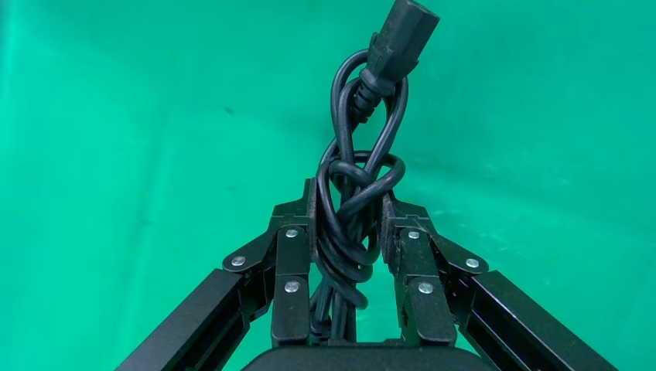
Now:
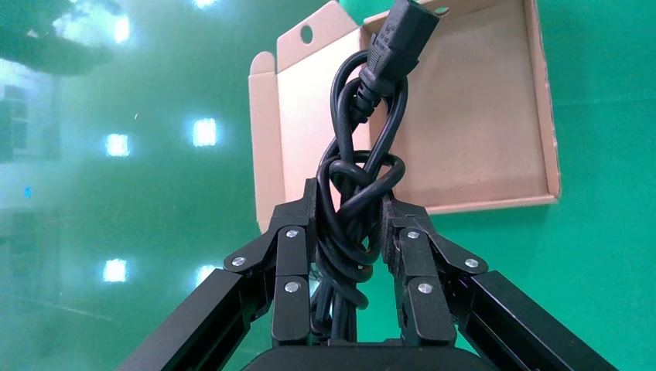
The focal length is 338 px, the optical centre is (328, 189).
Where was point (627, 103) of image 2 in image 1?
out of view
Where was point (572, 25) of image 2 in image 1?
out of view
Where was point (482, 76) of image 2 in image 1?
out of view
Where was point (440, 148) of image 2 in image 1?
out of view
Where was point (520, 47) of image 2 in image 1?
out of view
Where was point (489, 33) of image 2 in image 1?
out of view
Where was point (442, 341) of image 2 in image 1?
on the gripper
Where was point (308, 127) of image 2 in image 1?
out of view
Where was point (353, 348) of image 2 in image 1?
on the gripper
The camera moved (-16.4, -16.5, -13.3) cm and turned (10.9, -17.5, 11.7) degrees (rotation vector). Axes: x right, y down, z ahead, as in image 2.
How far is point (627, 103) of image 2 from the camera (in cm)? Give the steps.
Same point in image 1: out of view, so can't triangulate
Depth ≈ 33.2 cm
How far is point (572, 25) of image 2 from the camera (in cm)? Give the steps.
Same point in image 1: out of view, so can't triangulate
Depth ≈ 35.0 cm
